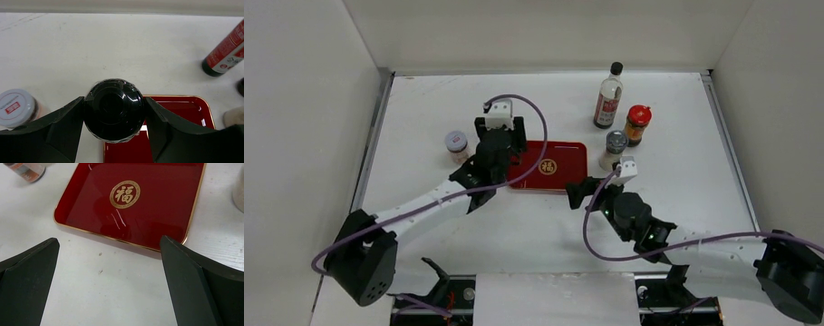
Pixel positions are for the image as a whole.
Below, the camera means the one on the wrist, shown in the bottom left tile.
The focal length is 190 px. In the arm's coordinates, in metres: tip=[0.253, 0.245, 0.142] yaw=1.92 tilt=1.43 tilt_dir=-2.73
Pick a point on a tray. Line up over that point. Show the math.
Tray: at (90, 191)
Spot straight below the gripper: (150, 275)
Gap right in the picture ≈ -0.097 m
Gap up in the picture ≈ 0.167 m
Picture right, in the arm's axes = (cos(yaw), sin(yaw)) = (cos(1.92), sin(1.92)) = (-0.342, 0.940)
Picture up, in the arm's axes = (-sin(yaw), cos(yaw)) = (-0.940, -0.342)
Move = gap right × picture right + gap up × picture up = -0.097 × (-0.342, 0.940) + 0.167 × (-0.940, -0.342) = (-0.124, -0.148) m
Target = tip + move = (0.253, 0.245) + (-0.124, -0.148) = (0.129, 0.097) m
Distance to move = √((-0.124)² + (-0.148)²) = 0.193 m
Lined up before moving (within 0.02 m)? 0.193 ≥ 0.02, so no
